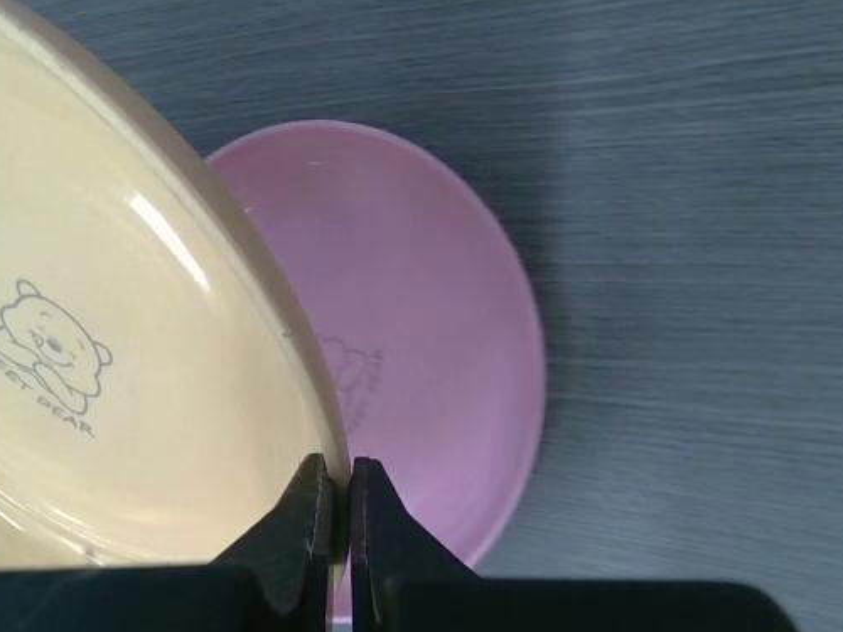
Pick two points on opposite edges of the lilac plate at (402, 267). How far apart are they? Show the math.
Real span ≈ 15.8 cm
Edge pixels: (321, 121), (512, 512)
Span in the image = √((512 - 321)² + (512 - 121)²) = 435 px
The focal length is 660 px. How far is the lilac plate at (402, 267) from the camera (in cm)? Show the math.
Distance from the camera = focal length × real span / span in the image = 660 × 15.8 / 435 = 24.0 cm
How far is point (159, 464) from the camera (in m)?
0.179
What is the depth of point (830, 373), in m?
0.214
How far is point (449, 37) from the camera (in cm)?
25.6
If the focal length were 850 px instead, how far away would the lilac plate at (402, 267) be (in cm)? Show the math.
Distance from the camera = focal length × real span / span in the image = 850 × 15.8 / 435 = 30.9 cm
